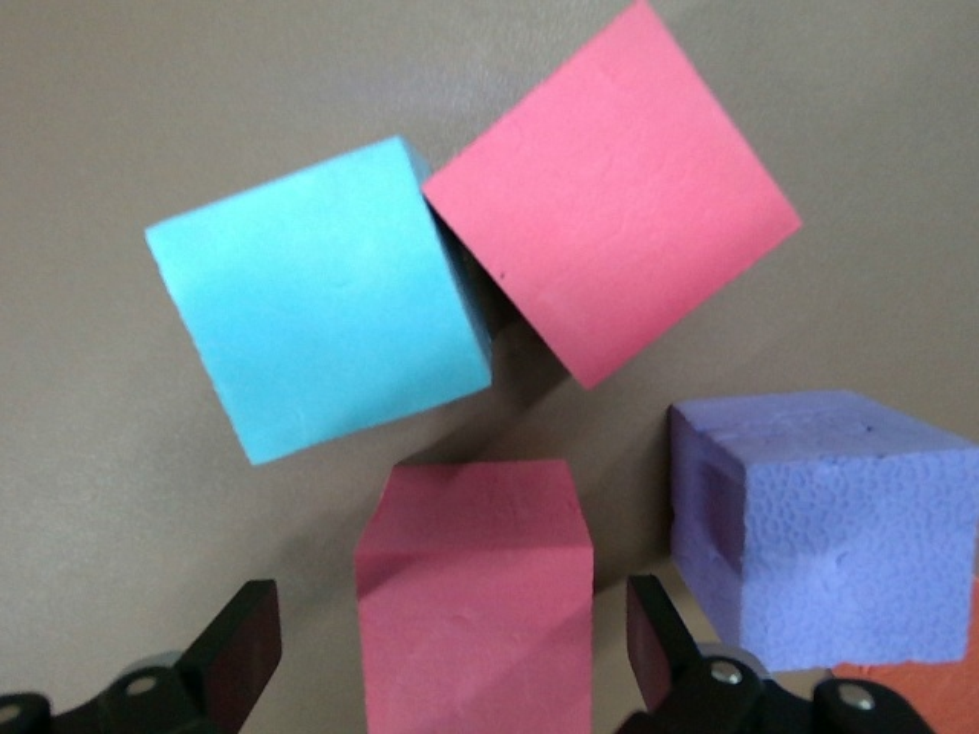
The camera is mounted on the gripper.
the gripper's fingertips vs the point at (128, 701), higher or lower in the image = Higher.
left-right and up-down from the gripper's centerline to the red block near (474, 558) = Right: 0.006 meters; up: 0.017 meters.
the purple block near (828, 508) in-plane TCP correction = Right: 0.090 meters; up: 0.030 meters.
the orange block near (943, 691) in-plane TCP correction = Right: 0.150 meters; down: 0.042 meters.
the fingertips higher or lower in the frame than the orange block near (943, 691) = Higher.
